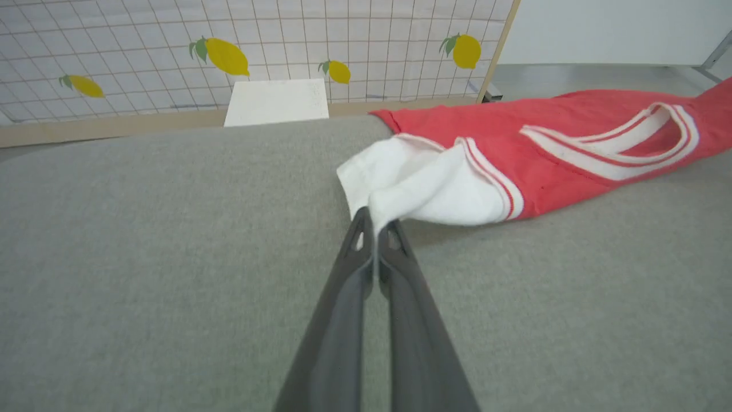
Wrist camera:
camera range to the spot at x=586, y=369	0.122 metres
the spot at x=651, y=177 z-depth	0.212 metres
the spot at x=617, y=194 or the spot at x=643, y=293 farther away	the spot at x=617, y=194
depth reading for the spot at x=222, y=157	0.209 metres
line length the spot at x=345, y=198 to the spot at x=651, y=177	0.242 metres
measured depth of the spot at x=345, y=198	0.184 metres
